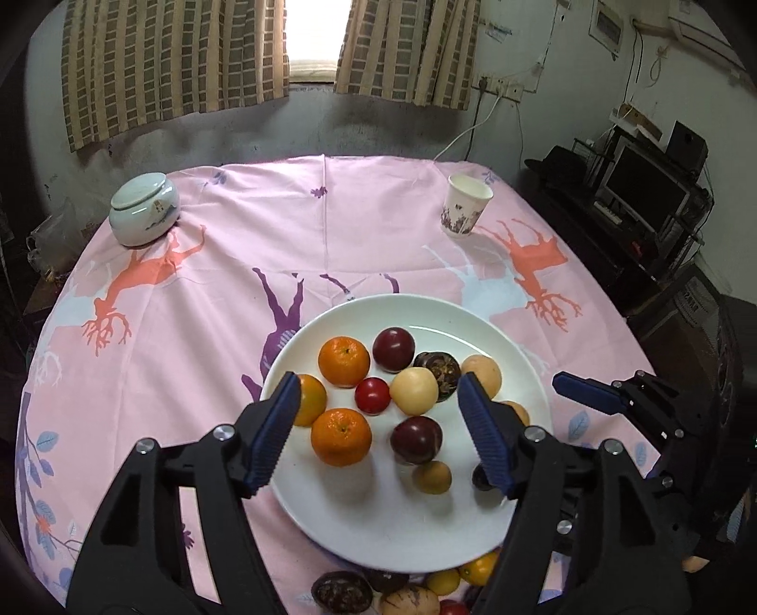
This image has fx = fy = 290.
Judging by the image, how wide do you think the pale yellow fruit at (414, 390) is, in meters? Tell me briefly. The width of the pale yellow fruit at (414, 390) is 0.037m.
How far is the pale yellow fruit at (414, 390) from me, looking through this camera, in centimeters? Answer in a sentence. Measured from the camera, the pale yellow fruit at (414, 390) is 21.6cm away.
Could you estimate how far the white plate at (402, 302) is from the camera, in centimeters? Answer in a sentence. Along the camera's viewing axis, the white plate at (402, 302) is 29.6cm out.
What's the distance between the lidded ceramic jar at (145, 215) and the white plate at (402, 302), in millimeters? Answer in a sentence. Taking depth into account, the lidded ceramic jar at (145, 215) and the white plate at (402, 302) are 398mm apart.
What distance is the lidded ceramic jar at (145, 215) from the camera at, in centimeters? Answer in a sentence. The camera sees the lidded ceramic jar at (145, 215) at a depth of 31.9cm.
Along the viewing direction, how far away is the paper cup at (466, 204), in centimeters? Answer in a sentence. The camera sees the paper cup at (466, 204) at a depth of 38.8cm.
